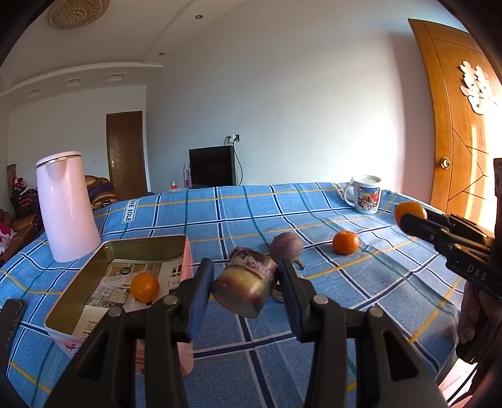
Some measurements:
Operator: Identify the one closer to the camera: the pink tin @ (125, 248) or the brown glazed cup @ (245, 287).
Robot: the brown glazed cup
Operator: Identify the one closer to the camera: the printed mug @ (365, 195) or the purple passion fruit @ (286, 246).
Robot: the purple passion fruit
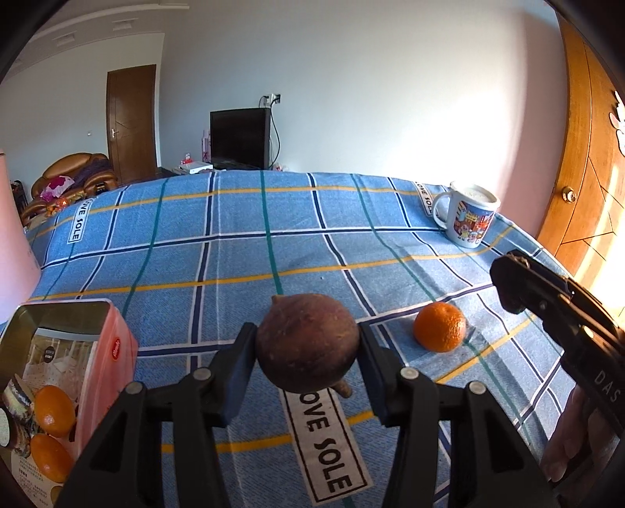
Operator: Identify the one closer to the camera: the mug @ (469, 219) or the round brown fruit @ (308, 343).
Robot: the round brown fruit
